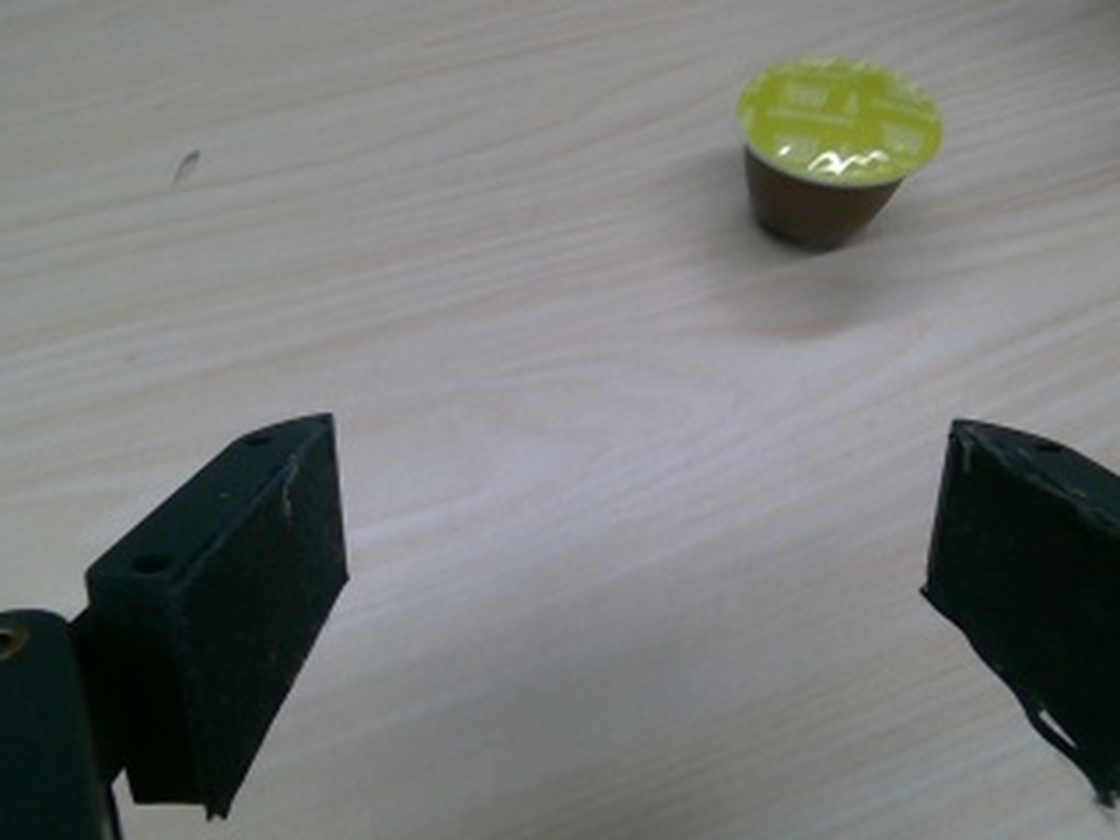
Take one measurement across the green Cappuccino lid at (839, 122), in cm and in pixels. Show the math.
Physical size ≈ 5.2 cm
Endpoints: (740, 122), (939, 122)
Size in the image = 939 - 740 = 199 px
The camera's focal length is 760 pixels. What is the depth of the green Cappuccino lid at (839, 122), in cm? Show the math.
Distance = focal length * physical size / size in the image = 760 * 5.2 / 199 = 19.9 cm
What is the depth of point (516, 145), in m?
0.26
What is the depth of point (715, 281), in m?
0.22
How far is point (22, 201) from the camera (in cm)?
25.0
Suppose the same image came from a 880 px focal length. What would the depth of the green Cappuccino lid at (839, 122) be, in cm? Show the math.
Distance = focal length * physical size / size in the image = 880 * 5.2 / 199 = 23.0 cm
